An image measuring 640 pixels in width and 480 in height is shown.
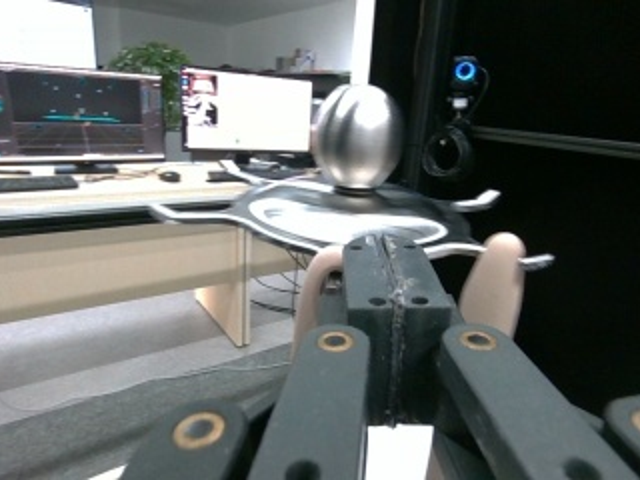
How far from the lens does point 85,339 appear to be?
1.906 metres

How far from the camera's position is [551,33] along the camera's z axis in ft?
3.803

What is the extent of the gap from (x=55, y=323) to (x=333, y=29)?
13.119 ft

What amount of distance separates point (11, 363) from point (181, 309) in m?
0.700

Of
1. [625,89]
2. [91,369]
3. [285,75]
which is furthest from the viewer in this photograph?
[285,75]

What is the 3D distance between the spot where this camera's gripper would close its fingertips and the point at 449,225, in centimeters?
4.3

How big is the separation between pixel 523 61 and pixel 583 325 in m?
0.780

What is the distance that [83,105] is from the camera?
1622 millimetres

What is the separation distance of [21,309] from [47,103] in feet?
2.345

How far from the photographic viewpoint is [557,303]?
1.237m

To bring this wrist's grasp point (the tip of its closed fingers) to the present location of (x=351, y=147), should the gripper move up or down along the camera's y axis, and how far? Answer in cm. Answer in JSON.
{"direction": "up", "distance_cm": 3.8}

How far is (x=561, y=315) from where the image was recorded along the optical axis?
123.0 cm

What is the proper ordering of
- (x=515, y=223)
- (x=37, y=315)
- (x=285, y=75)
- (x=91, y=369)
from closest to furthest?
(x=515, y=223) → (x=37, y=315) → (x=91, y=369) → (x=285, y=75)

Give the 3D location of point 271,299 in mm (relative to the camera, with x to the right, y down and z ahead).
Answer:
(-256, 314, 2330)

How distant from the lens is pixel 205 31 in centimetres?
505.0

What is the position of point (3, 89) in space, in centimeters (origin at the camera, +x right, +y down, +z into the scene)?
(-105.1, -50.3, 149.5)

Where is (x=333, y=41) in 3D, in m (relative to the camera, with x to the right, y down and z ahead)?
(0.149, -2.165, 4.715)

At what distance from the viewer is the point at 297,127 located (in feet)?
6.657

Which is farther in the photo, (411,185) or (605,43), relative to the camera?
(411,185)

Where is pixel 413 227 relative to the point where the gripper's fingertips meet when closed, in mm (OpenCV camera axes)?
(14, -12, 25)

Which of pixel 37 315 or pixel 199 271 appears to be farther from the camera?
pixel 199 271

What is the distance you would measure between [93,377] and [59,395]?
126 millimetres

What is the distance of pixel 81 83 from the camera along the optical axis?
1.592 meters

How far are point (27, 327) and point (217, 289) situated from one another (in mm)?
832

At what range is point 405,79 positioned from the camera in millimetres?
1399

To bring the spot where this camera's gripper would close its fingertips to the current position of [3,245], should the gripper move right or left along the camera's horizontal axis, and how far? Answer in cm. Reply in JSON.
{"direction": "left", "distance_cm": 95.9}

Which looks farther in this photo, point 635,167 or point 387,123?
point 635,167
